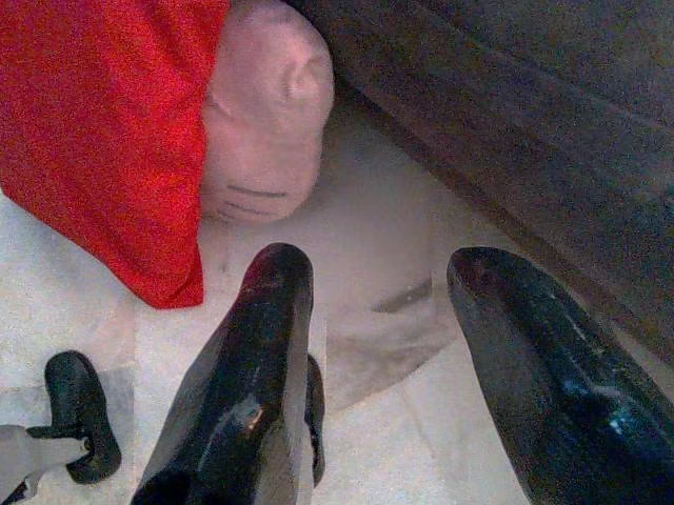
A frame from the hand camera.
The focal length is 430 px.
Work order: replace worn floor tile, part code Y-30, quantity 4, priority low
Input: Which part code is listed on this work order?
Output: Y-30
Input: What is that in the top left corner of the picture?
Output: It is a piece of red fabric.
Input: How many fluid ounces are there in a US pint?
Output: 16 fluid ounces
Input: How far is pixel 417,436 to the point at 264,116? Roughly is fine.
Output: 502 mm
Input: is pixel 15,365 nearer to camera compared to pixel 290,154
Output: No
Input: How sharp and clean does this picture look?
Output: Grainy and a bit blurry
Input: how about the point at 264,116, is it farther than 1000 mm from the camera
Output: No
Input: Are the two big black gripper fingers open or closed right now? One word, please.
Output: Open
